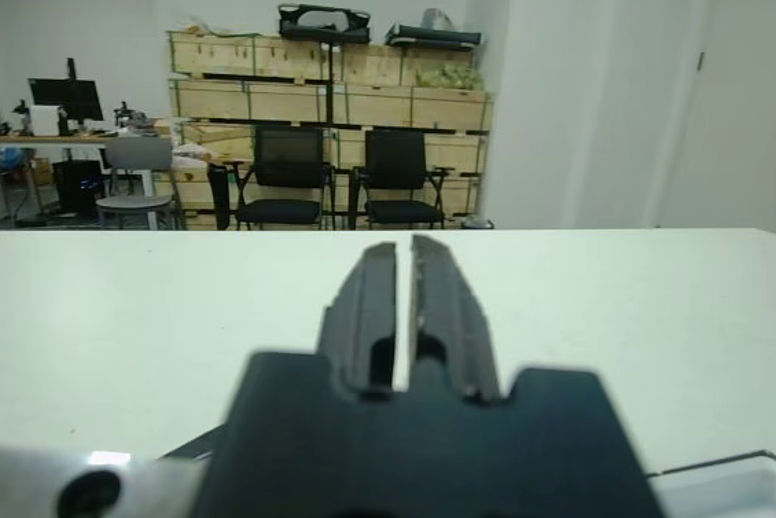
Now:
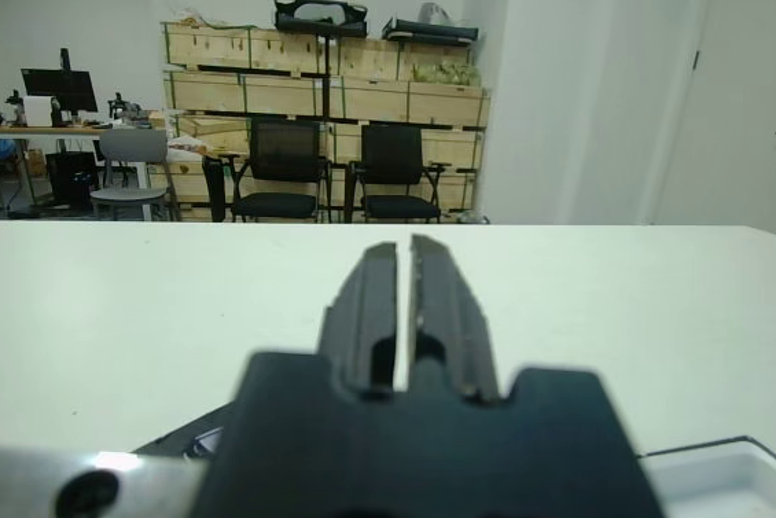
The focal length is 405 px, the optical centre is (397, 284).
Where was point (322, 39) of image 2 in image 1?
[325, 45]
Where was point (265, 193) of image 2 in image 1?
[269, 199]
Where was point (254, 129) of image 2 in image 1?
[258, 136]
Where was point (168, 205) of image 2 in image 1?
[173, 212]
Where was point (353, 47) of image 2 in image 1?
[356, 53]
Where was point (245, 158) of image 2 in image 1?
[249, 165]
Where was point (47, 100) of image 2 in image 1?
[54, 110]
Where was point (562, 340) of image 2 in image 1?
[571, 349]
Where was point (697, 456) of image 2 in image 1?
[714, 474]
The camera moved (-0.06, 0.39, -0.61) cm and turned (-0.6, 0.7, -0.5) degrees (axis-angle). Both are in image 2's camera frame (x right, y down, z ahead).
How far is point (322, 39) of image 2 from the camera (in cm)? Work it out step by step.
Match in image 1: (325, 45)
Lens distortion: small
Corrected for the turn = (325, 45) rotated by (0.6, -0.7, 0.5) degrees = (322, 38)
Parallax in y = 38 - 39 = -1 px, too small to triangulate
Depth: about 245.1 cm
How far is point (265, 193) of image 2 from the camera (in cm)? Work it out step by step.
Match in image 1: (269, 199)
Lens distortion: small
Corrected for the turn = (269, 199) rotated by (0.6, -0.7, 0.5) degrees = (264, 193)
Parallax in x = 264 - 265 = -1 px, too small to triangulate
Depth: about 248.9 cm
